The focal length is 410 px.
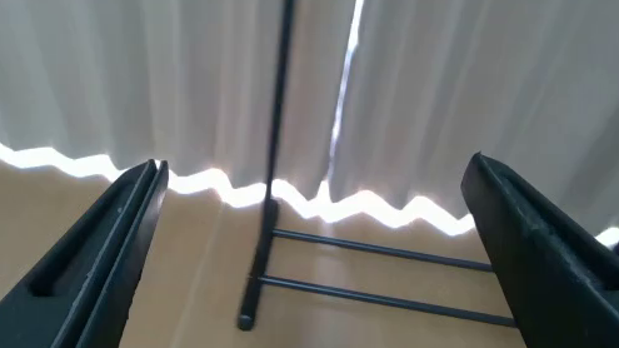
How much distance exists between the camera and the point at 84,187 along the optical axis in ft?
3.589

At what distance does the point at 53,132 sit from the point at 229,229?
0.615m

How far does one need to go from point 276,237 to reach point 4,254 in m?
0.653

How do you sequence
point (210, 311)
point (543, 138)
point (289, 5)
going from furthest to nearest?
point (543, 138) → point (210, 311) → point (289, 5)

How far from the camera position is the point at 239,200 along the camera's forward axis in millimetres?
1151

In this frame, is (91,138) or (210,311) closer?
(210,311)

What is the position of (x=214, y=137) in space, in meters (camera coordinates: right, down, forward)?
(-0.272, -0.105, 1.135)

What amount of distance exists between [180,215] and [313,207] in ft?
1.228

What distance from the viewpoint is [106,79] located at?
103.7 cm

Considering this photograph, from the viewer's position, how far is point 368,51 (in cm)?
95.3

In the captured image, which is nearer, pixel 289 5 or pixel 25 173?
pixel 289 5

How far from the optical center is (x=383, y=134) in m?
1.073

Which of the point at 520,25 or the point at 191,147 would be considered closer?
the point at 520,25

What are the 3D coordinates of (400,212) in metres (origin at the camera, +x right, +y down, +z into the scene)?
(0.261, 0.112, 1.189)

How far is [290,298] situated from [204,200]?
39.3 cm

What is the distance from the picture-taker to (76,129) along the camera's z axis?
3.726ft

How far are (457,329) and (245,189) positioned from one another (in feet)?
2.157

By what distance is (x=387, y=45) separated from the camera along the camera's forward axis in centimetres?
94.1

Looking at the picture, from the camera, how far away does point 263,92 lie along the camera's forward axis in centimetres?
100.2

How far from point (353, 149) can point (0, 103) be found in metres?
1.007

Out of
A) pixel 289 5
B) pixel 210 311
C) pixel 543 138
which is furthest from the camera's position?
pixel 543 138

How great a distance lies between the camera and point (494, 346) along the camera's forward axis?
2.939ft

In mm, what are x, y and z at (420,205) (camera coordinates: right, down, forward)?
(320, 93, 1192)
